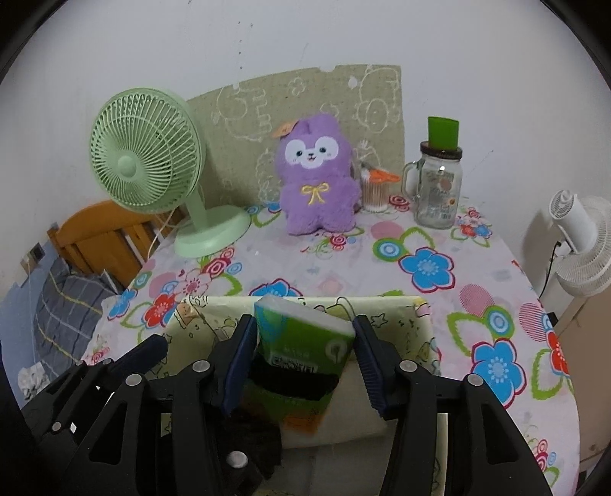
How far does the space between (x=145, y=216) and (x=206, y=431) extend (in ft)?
2.19

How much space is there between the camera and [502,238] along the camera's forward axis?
1.607ft

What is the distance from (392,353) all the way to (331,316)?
0.03m

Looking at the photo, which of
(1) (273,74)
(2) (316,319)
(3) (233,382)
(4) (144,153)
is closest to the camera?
(3) (233,382)

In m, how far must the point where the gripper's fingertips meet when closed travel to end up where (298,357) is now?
0.03

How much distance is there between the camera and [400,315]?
0.512 feet

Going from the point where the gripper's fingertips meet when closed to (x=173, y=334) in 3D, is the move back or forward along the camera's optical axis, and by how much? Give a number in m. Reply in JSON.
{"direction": "forward", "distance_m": 0.032}

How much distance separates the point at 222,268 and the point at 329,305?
0.26 metres

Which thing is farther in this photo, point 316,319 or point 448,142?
point 448,142

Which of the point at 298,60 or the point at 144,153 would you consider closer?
the point at 144,153

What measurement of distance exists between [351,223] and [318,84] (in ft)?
0.91

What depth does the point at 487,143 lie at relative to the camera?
1.154 feet

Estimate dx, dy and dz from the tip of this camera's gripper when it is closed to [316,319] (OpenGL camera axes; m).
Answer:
(0.004, 0.011, 0.026)

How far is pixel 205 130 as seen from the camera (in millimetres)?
425

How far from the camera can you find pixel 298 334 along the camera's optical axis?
10.3 centimetres

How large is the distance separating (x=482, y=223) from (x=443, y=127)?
0.21 meters

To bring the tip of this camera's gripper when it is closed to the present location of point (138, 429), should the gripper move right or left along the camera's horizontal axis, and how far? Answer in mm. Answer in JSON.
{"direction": "left", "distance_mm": 48}

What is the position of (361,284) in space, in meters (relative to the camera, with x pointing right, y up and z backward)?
(0.075, -0.029, -0.298)

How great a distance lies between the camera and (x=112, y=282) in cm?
72.1

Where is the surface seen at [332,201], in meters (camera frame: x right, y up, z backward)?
(0.046, 0.095, -0.364)

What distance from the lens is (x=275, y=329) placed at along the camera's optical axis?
0.11 m

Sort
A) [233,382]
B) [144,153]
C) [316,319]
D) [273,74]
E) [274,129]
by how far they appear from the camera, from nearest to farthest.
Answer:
[233,382]
[316,319]
[144,153]
[273,74]
[274,129]

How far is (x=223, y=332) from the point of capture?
200mm

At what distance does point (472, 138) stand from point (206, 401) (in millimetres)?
582

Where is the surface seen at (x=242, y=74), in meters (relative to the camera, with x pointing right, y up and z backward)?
(-0.120, 0.364, -0.341)

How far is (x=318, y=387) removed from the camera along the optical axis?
0.359 ft
